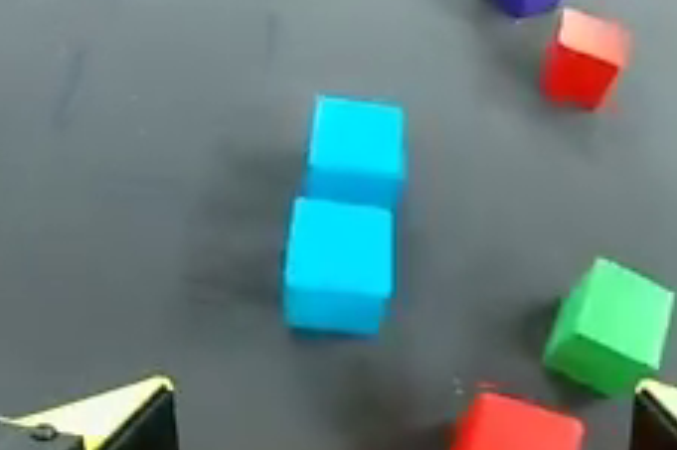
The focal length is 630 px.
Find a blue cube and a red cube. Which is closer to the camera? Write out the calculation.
Blue cube: at (335, 281), depth ≈ 17.7 cm
Red cube: at (514, 448), depth ≈ 15.6 cm
Compare the depths: 15.6 < 17.7
Closer: red cube
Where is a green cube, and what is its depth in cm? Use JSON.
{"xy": [615, 320], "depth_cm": 18.5}
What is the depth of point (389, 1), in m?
0.307
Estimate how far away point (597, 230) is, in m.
0.243
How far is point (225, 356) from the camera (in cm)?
18.6
